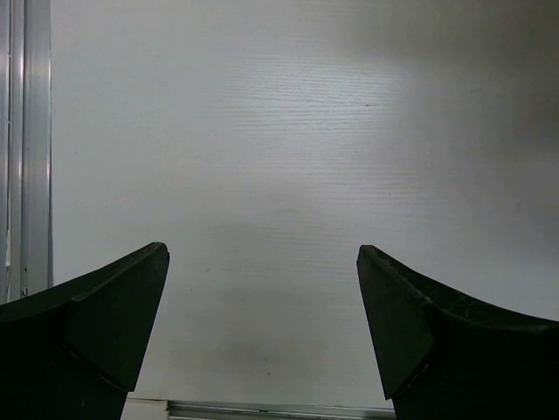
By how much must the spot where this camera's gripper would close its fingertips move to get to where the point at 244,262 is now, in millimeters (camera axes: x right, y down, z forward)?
(-22, 30, 183)

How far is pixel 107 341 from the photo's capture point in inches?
3.87

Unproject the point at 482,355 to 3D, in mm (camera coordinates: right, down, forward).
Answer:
(37, 25, 59)

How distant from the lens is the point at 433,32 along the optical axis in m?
0.315

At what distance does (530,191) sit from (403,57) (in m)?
0.174

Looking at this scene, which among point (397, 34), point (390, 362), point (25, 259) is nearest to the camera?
point (390, 362)

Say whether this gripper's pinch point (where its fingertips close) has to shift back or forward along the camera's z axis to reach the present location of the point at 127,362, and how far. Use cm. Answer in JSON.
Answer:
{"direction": "back", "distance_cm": 3.8}

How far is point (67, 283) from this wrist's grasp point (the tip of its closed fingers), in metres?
0.075

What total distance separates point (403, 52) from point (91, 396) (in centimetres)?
34.6

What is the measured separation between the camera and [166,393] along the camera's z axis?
1.121ft

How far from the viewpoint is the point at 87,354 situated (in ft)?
0.289

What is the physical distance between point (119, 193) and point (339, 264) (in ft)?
0.735

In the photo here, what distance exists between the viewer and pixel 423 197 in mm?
324

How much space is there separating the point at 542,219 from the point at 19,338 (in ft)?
1.307

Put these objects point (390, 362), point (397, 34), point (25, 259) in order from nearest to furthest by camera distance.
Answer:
point (390, 362)
point (397, 34)
point (25, 259)

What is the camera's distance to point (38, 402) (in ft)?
0.242

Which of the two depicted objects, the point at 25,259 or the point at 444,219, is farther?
the point at 25,259

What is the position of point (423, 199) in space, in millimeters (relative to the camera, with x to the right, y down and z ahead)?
(142, -14, 324)

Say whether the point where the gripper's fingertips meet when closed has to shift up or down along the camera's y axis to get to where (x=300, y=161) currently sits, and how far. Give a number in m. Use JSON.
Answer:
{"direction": "up", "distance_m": 0.066}

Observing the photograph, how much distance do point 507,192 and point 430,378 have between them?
30.9 centimetres

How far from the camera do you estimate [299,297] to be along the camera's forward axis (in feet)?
1.090

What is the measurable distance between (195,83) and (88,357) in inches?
11.29

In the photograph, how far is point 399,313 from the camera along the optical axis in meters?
0.099

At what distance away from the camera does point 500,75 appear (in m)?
0.316

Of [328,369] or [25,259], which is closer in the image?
[328,369]

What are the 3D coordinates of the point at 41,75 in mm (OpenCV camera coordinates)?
(-230, -137, 337)

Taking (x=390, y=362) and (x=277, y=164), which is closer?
(x=390, y=362)
